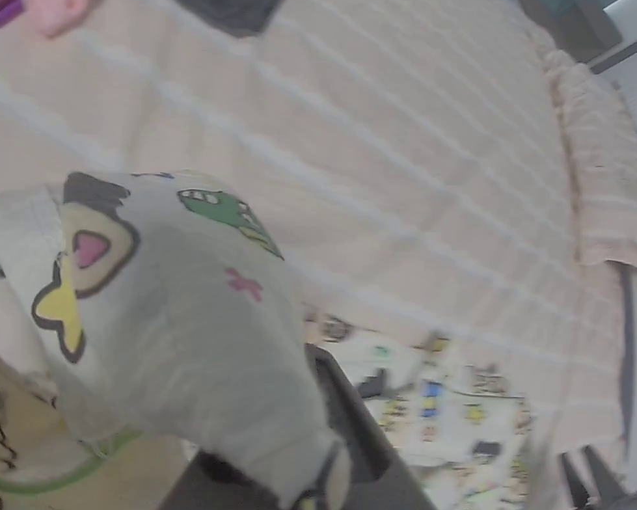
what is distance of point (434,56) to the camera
Roughly 0.441 meters
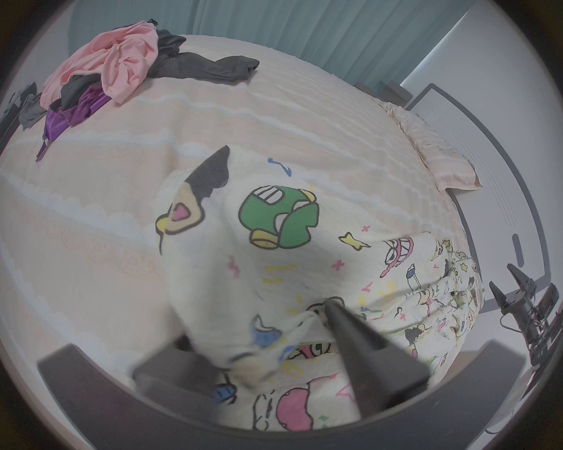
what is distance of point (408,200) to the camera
Roughly 0.217 meters
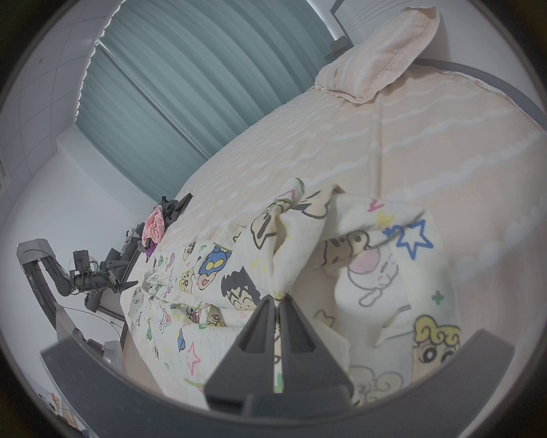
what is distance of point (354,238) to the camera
Roughly 0.094 meters
